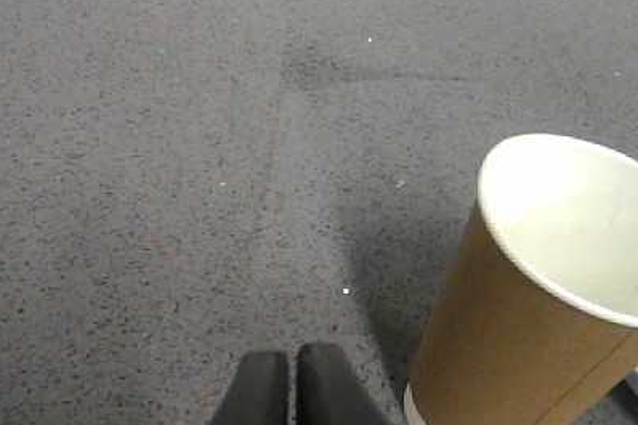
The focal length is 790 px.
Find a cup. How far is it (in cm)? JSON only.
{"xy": [587, 259], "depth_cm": 32.3}
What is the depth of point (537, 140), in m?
0.30
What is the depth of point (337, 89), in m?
0.52
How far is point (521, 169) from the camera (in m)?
0.30
